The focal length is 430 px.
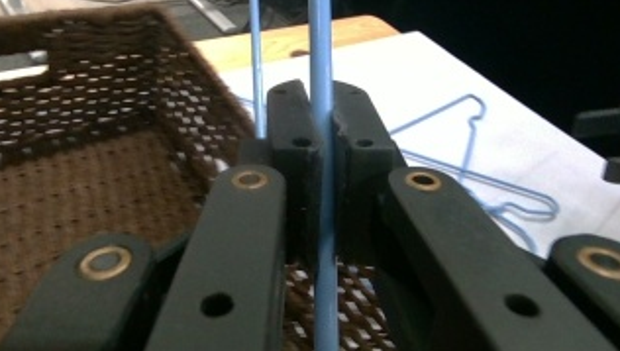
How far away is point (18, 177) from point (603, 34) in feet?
3.905

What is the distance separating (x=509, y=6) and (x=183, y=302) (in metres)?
1.338

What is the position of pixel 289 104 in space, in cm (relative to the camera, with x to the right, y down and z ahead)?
(-0.5, -1.8, 10.6)

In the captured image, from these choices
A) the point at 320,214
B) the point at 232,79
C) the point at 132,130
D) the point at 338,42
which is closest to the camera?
the point at 320,214

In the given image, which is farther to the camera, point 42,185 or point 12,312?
point 42,185

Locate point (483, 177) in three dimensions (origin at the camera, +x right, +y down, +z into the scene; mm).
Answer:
(199, 2, 504)

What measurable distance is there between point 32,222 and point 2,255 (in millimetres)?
30

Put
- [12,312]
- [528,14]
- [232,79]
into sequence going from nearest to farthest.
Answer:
[12,312] < [232,79] < [528,14]

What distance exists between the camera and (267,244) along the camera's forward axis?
0.210 ft

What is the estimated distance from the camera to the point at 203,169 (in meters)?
0.332

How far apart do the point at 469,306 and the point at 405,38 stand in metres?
0.716

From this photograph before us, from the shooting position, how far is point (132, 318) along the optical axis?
0.056m

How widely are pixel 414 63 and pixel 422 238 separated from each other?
63.5cm

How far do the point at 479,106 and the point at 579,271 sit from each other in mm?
604

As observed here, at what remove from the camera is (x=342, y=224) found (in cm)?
9.4

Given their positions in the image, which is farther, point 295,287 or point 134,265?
point 295,287

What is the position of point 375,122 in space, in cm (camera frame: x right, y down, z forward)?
(1.5, -1.2, 9.7)

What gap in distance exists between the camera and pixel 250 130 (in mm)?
278

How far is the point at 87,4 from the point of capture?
5.386ft

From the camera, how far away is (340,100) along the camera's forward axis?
0.351ft

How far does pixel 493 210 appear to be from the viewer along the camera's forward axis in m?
0.468

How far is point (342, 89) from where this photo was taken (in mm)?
114
